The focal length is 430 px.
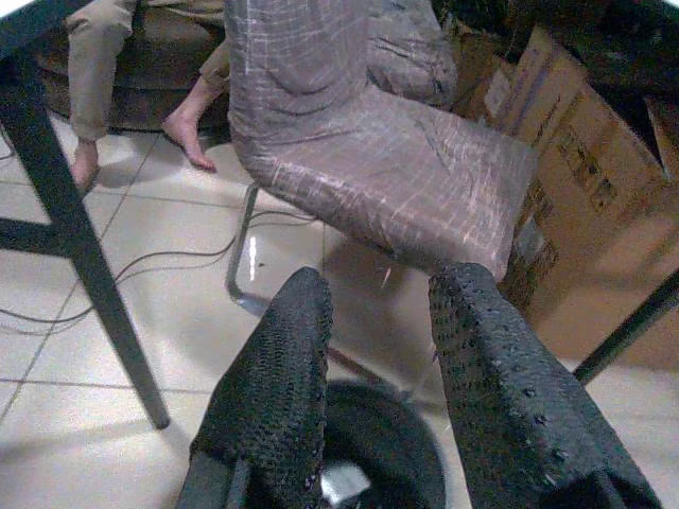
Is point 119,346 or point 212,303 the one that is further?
point 212,303

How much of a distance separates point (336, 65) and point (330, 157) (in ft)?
0.62

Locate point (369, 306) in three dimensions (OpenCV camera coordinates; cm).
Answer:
(6.2, 11.5, 95.4)

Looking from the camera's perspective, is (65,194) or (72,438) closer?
(65,194)

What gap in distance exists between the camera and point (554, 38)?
91.3 cm

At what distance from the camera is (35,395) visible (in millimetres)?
722

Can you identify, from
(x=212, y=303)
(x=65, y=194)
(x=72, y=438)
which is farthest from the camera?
(x=212, y=303)

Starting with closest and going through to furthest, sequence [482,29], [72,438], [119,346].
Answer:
[119,346] → [72,438] → [482,29]

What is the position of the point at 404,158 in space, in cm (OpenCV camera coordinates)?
(9.9, -15.2, 67.0)

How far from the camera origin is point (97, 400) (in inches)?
28.80

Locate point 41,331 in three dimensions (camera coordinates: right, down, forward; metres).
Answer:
(-0.563, 0.143, 0.799)

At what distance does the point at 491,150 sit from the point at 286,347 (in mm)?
727

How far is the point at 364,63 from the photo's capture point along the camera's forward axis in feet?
2.60

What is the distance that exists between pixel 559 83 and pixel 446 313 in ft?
3.15

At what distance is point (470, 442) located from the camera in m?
0.07

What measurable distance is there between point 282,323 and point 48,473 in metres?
0.79

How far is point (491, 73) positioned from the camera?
4.120 ft

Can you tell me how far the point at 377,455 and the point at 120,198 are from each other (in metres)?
0.84

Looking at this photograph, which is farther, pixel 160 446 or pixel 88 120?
pixel 88 120

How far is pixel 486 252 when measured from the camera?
55.5cm

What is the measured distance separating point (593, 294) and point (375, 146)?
0.47 meters

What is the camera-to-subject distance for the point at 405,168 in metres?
0.65

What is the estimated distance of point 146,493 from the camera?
65.2 centimetres
